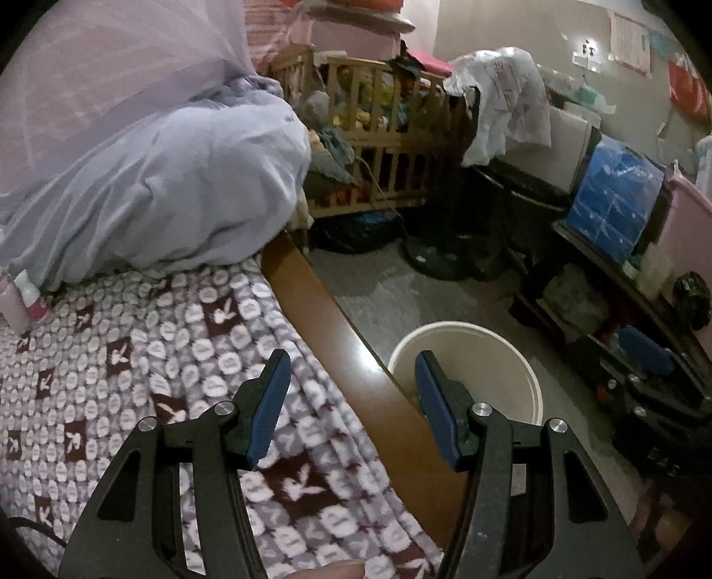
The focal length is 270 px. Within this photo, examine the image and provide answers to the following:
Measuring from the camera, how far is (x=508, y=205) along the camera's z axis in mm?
1010

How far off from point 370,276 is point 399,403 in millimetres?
880

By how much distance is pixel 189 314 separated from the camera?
30.2cm

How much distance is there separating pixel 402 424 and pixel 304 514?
0.406 ft

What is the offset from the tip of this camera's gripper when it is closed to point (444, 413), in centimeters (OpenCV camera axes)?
(3.0, 0.5, -5.2)

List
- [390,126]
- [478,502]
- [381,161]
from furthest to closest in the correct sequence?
1. [381,161]
2. [390,126]
3. [478,502]

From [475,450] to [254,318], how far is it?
282 millimetres

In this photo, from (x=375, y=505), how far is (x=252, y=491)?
101 mm

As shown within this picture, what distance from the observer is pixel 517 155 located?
0.893m

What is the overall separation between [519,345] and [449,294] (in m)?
0.359

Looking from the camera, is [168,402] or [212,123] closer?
[168,402]

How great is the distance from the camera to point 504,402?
422 mm

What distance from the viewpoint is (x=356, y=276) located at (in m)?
1.108

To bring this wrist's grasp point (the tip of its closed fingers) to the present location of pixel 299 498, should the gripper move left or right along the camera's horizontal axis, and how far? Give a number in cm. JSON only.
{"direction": "left", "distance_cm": 4.3}

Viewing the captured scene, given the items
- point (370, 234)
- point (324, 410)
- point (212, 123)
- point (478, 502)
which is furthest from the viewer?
point (370, 234)

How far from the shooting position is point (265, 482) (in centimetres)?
18.1

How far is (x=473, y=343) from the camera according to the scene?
45.8 centimetres

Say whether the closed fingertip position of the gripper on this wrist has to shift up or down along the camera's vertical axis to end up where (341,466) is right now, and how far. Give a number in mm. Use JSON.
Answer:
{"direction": "down", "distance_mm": 108}

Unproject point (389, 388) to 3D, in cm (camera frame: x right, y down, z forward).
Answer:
(3.8, 9.9, 26.5)

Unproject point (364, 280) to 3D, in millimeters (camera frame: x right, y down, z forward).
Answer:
(48, -43, 1096)

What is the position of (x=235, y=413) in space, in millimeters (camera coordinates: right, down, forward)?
(-36, 37, 72)

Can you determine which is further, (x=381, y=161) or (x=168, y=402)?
(x=381, y=161)

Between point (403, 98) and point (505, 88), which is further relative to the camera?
point (403, 98)

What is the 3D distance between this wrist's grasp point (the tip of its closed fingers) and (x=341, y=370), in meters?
0.156

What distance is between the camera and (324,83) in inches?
28.07

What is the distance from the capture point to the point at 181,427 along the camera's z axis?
2.67 inches

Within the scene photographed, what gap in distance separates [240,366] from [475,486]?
0.884 ft
